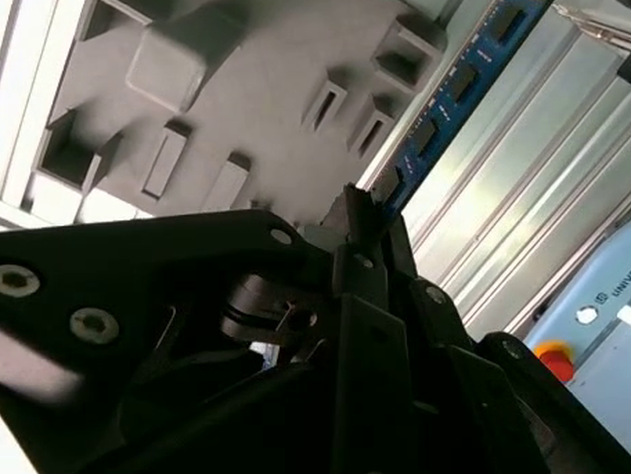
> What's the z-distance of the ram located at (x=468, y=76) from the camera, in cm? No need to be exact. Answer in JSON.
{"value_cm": 15}
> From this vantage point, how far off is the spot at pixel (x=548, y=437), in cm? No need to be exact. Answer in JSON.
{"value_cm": 10}
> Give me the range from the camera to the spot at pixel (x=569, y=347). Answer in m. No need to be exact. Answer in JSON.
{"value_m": 0.43}
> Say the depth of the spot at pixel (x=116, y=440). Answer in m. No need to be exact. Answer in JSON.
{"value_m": 0.07}
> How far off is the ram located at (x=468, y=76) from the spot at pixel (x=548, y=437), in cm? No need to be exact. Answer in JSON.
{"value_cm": 9}
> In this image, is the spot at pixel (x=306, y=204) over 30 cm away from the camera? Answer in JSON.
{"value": true}
